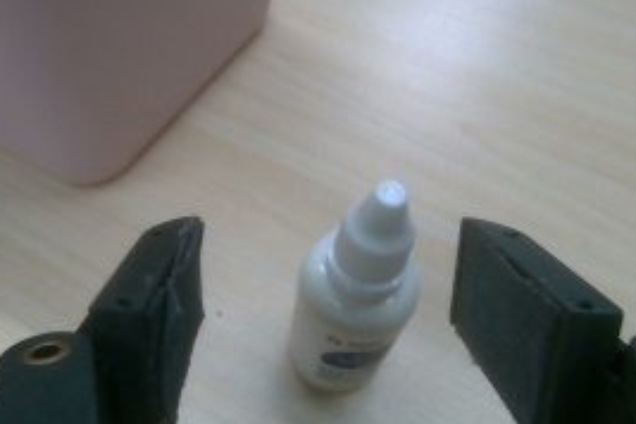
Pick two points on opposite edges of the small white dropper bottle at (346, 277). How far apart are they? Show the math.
Physical size ~ 2.8 cm
Opposite edges: (311, 254), (408, 319)
Apparent size = sqrt((408 - 311)**2 + (319 - 254)**2) = 117 px
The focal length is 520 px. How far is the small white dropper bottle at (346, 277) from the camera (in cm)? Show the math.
Distance = focal length * physical size / apparent size = 520 * 2.8 / 117 = 12.4 cm
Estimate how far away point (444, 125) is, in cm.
23.4
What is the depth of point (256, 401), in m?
0.163
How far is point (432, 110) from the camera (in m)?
0.239
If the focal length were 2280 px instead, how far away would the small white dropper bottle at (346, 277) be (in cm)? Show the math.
Distance = focal length * physical size / apparent size = 2280 * 2.8 / 117 = 54.6 cm
